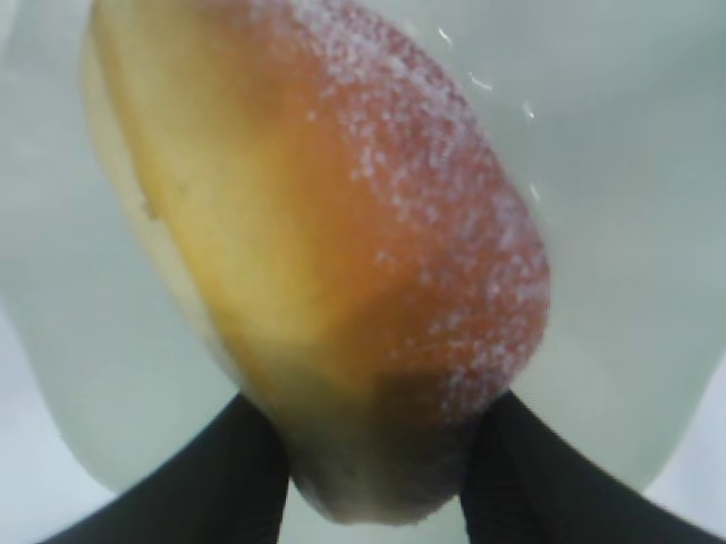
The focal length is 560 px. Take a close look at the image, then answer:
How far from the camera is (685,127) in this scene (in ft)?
0.535

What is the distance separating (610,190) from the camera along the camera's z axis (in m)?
0.183

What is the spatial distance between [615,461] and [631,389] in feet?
0.087

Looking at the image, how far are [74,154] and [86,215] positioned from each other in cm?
1.9

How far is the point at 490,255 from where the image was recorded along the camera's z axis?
0.252ft

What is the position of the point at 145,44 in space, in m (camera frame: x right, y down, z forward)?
(-0.026, -0.025, 0.068)

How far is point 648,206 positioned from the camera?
0.173m

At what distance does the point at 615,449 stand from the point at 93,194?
0.190 m

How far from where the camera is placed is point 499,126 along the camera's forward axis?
0.204m

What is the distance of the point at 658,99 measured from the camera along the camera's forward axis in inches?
6.61

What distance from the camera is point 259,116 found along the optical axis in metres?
0.068

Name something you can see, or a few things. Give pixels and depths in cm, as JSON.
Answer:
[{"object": "bread", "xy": [328, 238], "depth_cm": 7.1}]

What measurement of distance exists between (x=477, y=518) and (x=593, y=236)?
0.117m

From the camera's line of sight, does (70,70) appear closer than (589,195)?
Yes

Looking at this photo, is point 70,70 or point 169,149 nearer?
point 169,149

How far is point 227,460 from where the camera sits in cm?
8.0

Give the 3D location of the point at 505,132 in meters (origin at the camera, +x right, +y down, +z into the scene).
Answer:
(0.052, -0.044, 0.204)
